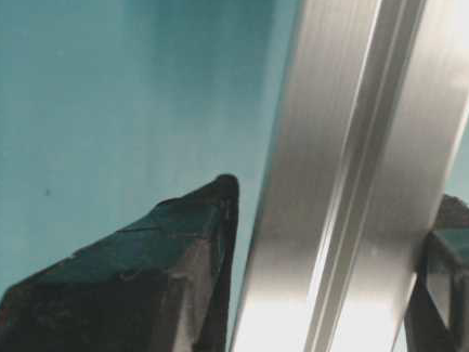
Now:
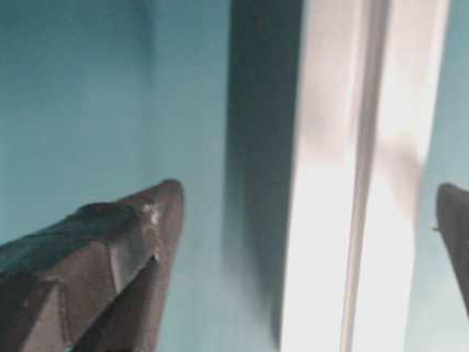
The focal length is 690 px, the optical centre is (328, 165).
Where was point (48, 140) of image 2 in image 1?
[104, 1]
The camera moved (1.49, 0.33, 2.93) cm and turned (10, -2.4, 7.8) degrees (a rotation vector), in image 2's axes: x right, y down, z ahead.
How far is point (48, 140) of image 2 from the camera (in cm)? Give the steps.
In image 1: (104, 1)
Lens distortion: small
Corrected for the turn = (104, 1) rotated by (-10, 2.4, -7.8) degrees = (129, 154)
Disparity in x = 129 - 48 = 81 px
Pixels from centre = 129 - 328 = -199 px
Depth = (focal length * move right - pixels from centre * move ahead) / disparity = (690 * 1.49 - (-199) * 2.93) / 81 = (1028.1 - (-583.07)) / 81 = 1611.17 / 81 = 19.9 cm
